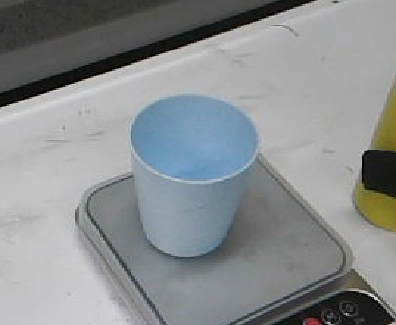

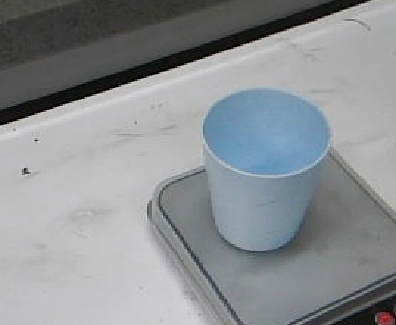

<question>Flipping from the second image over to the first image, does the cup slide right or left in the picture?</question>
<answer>left</answer>
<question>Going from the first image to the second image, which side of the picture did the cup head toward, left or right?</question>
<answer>right</answer>
